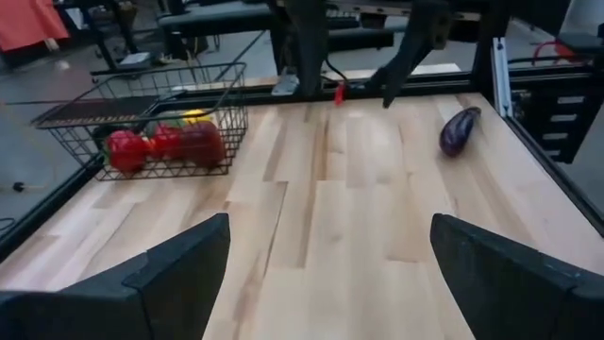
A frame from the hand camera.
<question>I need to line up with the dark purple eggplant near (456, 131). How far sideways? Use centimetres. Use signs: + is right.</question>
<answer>+21.9</answer>
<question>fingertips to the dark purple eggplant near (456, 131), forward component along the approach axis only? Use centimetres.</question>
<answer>36.0</answer>
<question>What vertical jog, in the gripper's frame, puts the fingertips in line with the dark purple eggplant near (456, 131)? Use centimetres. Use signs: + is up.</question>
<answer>-4.4</answer>
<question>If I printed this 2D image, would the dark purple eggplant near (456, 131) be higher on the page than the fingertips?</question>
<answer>yes</answer>
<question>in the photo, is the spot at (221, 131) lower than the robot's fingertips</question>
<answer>no</answer>
